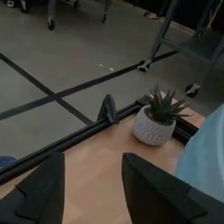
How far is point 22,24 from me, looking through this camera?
10.7 ft

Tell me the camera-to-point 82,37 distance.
11.1 ft

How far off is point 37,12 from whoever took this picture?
12.3 ft

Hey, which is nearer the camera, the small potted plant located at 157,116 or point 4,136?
the small potted plant located at 157,116

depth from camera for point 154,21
16.0 ft

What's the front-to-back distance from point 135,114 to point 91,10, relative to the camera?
12.1 ft

